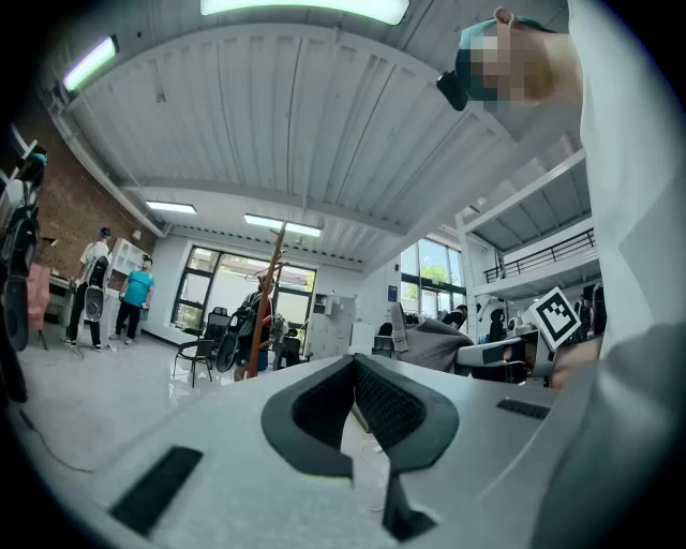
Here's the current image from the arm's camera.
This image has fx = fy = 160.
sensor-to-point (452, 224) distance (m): 5.4
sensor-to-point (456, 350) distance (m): 0.2
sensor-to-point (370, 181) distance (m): 2.0
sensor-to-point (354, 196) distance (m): 2.3
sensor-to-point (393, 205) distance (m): 2.4
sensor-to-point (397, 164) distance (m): 1.7
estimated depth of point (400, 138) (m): 1.4
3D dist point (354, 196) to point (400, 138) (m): 1.1
